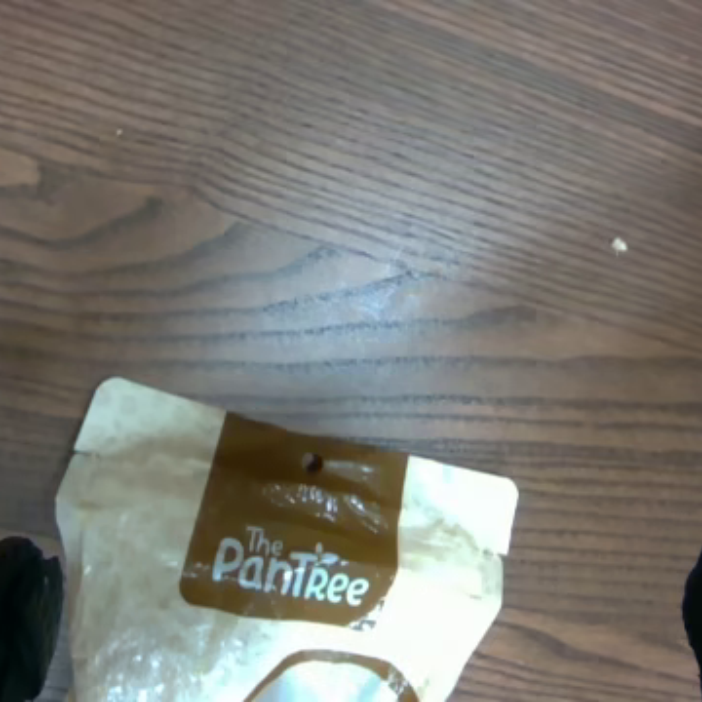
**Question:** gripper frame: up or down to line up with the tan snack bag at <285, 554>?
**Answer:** down

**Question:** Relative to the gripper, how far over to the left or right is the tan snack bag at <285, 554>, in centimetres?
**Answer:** left by 2.1 centimetres

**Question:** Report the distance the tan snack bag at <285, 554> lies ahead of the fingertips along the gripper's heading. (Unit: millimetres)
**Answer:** roughly 85 millimetres

